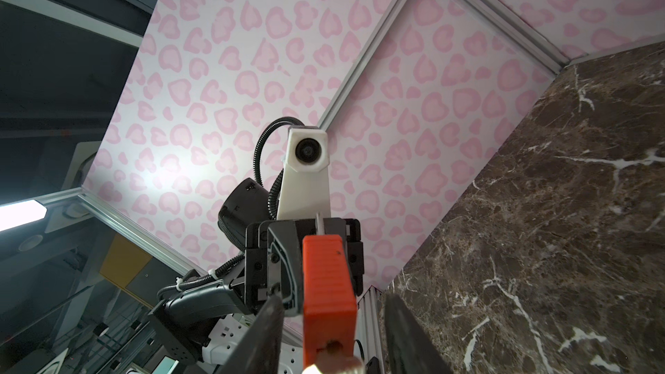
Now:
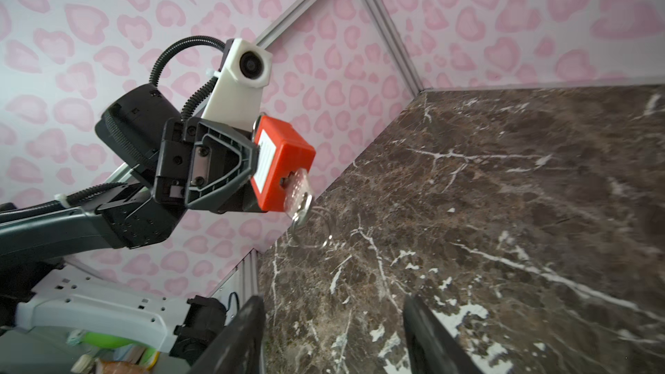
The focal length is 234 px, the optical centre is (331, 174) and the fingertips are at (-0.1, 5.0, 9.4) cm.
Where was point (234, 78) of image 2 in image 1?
[294, 170]
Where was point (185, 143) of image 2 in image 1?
[261, 248]
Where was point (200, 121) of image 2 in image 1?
[268, 227]
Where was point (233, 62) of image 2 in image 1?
[289, 156]
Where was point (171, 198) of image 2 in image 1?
[259, 303]
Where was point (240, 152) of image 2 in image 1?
[291, 280]
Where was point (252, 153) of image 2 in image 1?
[297, 288]
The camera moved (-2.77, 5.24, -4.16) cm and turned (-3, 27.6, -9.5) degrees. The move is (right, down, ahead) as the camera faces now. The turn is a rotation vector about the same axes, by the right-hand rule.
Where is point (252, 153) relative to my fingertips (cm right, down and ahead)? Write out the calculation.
In image 1: (297, 288)
Lens distortion: small
Without the rotation = (297, 288) rotated by (3, -27.6, 9.5) degrees = (141, 279)
Parallax in y = 279 - 153 = 126 px
Pixels from centre = 279 - 174 = 105 px
Depth = (focal length * move down - pixels from centre * move ahead) / parallax = (234 * 5.24 - 105 * (-4.16)) / 126 = (1226.16 - (-436.8)) / 126 = 1662.96 / 126 = 13.2 cm
Right of the camera = (x - centre x) * depth / focal length = (252 - 331) * 13.2 / 234 = -4.5 cm
Down from the camera = (y - centre y) * depth / focal length = (153 - 174) * 13.2 / 234 = -1.2 cm
From the fingertips = (right, down, depth) - fingertips = (-4.5, -1.2, 13.2) - (-0.1, 5.0, 9.4) = (-4.4, -6.2, 3.8) cm
Between the fingers? no
